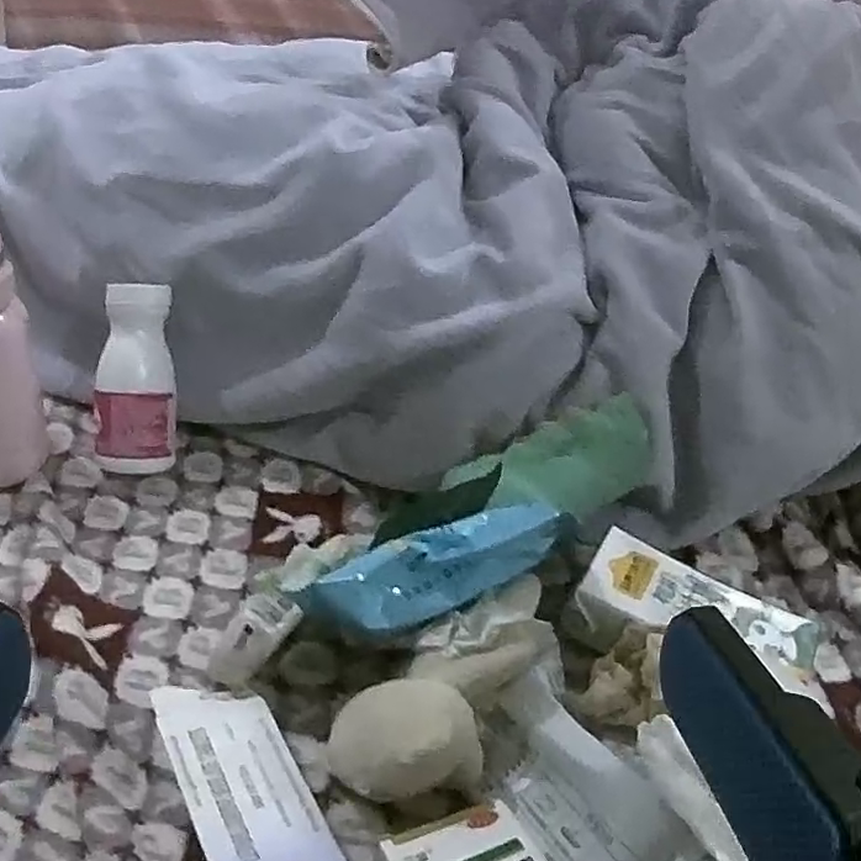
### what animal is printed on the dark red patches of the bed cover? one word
Rabbit

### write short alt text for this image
A messy bed with a crumpled grey blanket, a small white bottle and a pile of packets and boxes on a patterned cover.

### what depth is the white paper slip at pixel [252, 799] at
247 millimeters

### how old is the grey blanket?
Can't tell its age from a photo.

